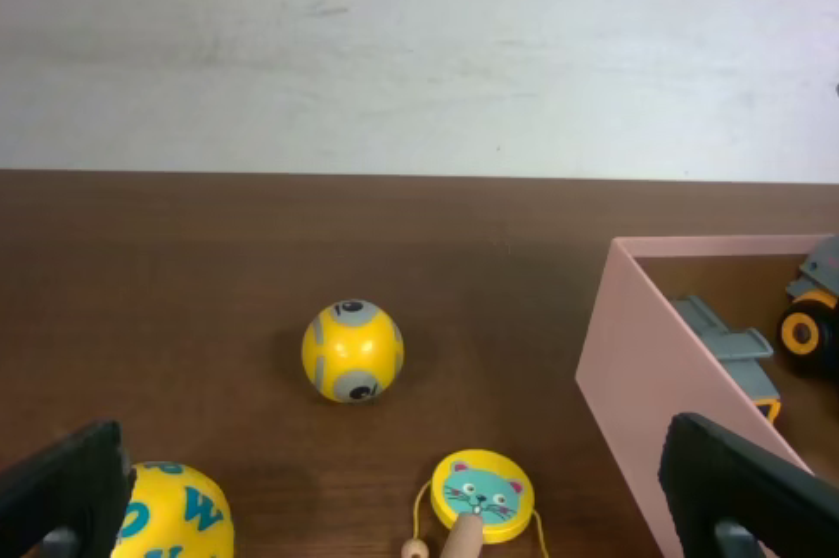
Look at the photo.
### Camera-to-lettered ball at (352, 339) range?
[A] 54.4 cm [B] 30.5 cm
B

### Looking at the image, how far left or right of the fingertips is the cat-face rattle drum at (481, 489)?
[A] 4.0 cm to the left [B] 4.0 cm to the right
B

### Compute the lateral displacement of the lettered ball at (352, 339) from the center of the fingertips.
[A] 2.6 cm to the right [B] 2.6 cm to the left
B

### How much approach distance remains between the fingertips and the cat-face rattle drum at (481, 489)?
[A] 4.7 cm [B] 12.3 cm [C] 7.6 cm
B

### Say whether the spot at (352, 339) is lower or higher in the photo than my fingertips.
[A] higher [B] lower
A

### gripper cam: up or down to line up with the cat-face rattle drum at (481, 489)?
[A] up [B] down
B

